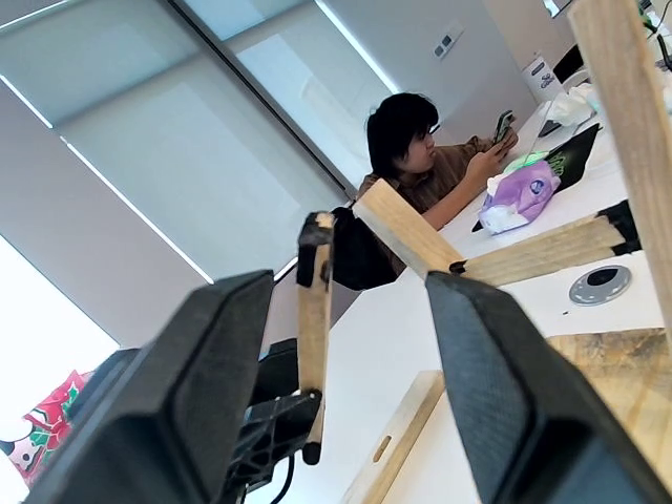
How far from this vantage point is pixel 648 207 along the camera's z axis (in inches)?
5.44

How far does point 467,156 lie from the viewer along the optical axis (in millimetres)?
1132

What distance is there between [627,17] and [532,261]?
0.128 metres

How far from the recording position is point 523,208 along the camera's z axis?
57.1 cm

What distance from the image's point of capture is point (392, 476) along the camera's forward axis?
1.062ft

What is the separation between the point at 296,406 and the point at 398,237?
0.519ft

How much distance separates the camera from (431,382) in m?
0.385

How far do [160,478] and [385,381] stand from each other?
469 mm

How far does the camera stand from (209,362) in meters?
0.064

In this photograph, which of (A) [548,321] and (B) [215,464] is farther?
(A) [548,321]

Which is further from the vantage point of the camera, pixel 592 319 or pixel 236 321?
pixel 592 319

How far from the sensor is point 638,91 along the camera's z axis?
123 mm

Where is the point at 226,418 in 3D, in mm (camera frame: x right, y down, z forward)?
(-25, 33, 70)

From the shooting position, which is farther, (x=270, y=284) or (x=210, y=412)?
(x=270, y=284)

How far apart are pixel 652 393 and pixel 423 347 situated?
11.98 inches

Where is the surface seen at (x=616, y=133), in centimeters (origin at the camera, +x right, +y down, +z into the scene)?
(11.4, -5.5, 13.1)

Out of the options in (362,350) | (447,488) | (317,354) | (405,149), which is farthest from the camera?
(405,149)

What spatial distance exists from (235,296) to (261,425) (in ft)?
0.291

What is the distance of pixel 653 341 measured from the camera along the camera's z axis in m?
0.217

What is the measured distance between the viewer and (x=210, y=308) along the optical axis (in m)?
0.070

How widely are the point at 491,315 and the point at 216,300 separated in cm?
6.1

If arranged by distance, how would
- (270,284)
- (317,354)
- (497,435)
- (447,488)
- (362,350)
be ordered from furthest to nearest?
(362,350), (447,488), (317,354), (270,284), (497,435)

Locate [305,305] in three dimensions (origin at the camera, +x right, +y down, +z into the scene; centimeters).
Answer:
(-1.3, 1.4, 11.7)
